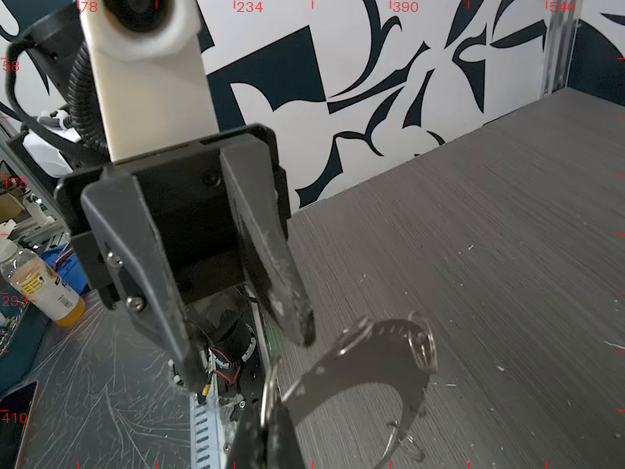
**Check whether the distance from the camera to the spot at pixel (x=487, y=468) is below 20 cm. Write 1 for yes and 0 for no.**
0

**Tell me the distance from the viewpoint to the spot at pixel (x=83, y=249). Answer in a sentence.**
In this image, the depth of the spot at pixel (x=83, y=249) is roughly 14.4 cm.

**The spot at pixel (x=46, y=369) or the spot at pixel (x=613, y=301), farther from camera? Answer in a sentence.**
For the spot at pixel (x=46, y=369) versus the spot at pixel (x=613, y=301), the deeper object is the spot at pixel (x=46, y=369).

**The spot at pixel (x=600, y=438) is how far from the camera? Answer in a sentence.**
From the viewpoint of this photo, the spot at pixel (x=600, y=438) is 37.8 cm away.

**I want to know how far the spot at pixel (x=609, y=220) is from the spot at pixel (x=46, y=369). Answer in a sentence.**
Going straight from the spot at pixel (x=609, y=220) to the spot at pixel (x=46, y=369) covers 93.5 cm.

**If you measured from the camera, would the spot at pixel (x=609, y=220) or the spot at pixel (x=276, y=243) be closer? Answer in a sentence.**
For the spot at pixel (x=609, y=220) versus the spot at pixel (x=276, y=243), closer to the camera is the spot at pixel (x=276, y=243).

